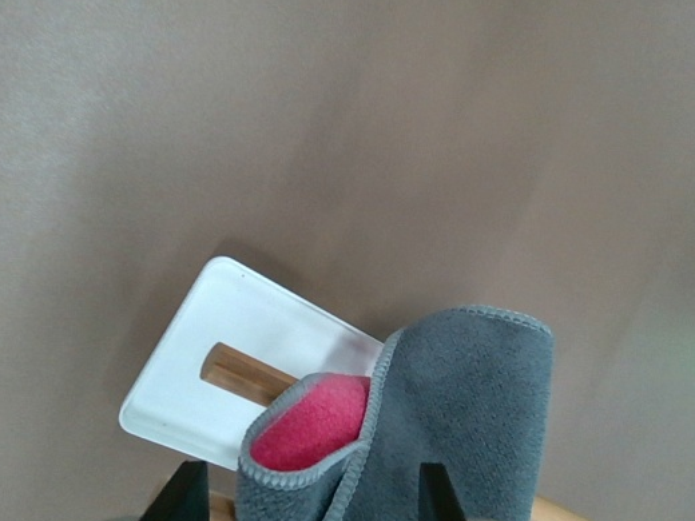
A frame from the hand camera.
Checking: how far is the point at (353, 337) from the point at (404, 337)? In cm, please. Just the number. 11.3
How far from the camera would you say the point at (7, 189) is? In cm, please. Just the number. 23.3
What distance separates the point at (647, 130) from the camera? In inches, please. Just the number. 14.7
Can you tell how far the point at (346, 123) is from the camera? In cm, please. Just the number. 28.8
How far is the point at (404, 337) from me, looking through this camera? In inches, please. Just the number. 7.7
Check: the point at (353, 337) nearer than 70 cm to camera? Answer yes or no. yes
